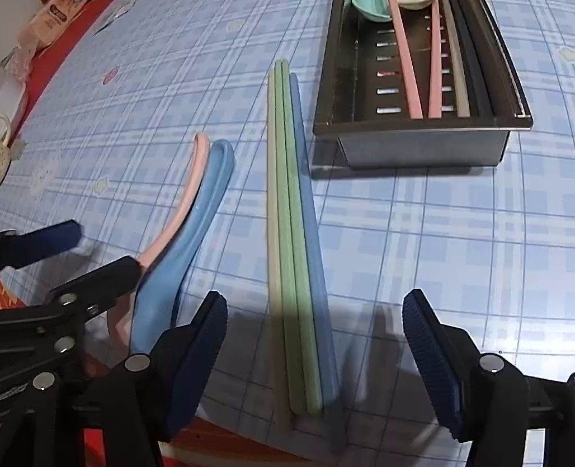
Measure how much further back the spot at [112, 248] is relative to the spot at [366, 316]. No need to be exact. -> 3 inches
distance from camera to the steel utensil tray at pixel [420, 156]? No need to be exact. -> 6 inches
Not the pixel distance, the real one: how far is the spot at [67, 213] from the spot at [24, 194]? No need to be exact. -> 5 inches
